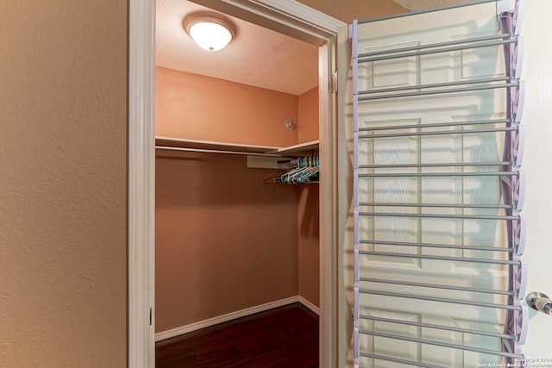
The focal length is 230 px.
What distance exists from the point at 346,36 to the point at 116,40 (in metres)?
0.98

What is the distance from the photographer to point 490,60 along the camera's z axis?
3.11 ft

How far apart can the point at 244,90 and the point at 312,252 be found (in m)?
2.05

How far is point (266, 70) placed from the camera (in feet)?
7.79

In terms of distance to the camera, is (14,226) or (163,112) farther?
(163,112)

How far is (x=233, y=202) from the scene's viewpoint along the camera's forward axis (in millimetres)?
2586

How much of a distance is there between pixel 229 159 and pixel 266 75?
3.20ft

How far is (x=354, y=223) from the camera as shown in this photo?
1.06 m

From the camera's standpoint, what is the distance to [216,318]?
2.47 meters

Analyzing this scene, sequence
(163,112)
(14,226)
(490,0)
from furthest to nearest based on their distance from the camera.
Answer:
(163,112)
(490,0)
(14,226)

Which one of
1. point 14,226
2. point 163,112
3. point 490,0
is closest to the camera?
point 14,226

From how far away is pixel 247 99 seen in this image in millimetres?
2734

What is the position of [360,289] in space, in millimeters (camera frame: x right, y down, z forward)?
(387, 484, 1077)

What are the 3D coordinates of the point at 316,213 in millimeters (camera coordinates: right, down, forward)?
(468, 335, 2674)

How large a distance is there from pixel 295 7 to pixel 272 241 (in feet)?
7.57

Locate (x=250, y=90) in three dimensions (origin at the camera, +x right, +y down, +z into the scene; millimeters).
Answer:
(-299, -1105, 2750)

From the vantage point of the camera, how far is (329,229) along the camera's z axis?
1214mm

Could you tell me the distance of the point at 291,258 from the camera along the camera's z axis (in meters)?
2.93

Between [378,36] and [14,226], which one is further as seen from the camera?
[378,36]

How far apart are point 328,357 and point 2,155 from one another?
58.8 inches

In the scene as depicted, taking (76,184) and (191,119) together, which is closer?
(76,184)

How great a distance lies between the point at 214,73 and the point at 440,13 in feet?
6.63

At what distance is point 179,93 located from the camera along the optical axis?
2.37 metres
